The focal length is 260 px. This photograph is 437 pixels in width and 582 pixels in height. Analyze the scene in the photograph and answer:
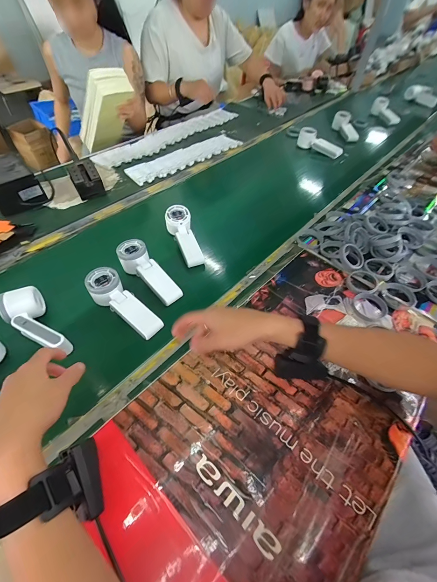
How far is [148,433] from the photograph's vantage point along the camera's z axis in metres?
0.36

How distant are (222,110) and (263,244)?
35.40 inches

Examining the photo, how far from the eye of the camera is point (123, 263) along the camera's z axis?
1.760 feet

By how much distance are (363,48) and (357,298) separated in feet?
4.84

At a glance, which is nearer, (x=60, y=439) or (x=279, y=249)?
(x=60, y=439)

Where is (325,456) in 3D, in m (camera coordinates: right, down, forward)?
(0.140, 0.218, 0.347)

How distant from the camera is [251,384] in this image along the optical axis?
40.5 cm

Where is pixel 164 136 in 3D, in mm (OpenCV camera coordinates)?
(-200, -569, 972)

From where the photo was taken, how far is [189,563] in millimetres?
282

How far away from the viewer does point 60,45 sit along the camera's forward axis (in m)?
0.95

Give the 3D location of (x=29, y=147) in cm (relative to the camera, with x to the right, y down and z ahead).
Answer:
(-147.2, -111.6, 205.0)

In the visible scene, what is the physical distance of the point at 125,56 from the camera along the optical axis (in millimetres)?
986

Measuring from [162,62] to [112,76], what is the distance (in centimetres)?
41.5

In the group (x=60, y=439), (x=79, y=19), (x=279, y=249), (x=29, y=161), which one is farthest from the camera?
(x=29, y=161)

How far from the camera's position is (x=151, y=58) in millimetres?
1072

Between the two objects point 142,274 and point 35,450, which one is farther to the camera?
point 142,274

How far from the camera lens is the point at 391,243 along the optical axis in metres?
0.55

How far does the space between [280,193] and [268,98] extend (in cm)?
48.7

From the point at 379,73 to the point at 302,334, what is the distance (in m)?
2.00

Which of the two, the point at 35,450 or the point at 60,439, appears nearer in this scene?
the point at 35,450

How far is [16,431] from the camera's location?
0.775ft

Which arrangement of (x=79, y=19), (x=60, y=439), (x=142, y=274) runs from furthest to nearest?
(x=79, y=19), (x=142, y=274), (x=60, y=439)

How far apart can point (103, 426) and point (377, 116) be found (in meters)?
1.52
